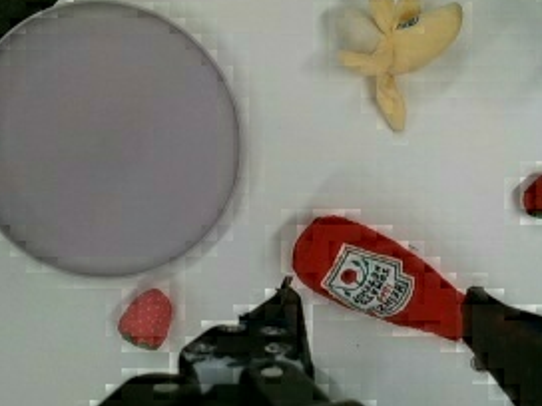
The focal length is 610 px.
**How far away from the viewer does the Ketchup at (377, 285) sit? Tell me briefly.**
About 523 millimetres.

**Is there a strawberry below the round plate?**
Yes, a strawberry sits below the plate.

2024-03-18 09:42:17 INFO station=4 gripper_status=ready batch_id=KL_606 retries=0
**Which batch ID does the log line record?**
KL_606

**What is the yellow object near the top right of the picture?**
It is a plush toy that looks like a peeled banana.

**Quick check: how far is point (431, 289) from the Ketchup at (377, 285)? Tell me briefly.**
Looks like 47 millimetres.

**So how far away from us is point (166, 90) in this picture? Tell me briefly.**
Close to 535 millimetres.

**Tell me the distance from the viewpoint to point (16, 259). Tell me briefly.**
Somewhere near 551 millimetres.

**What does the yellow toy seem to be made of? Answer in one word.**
Fabric

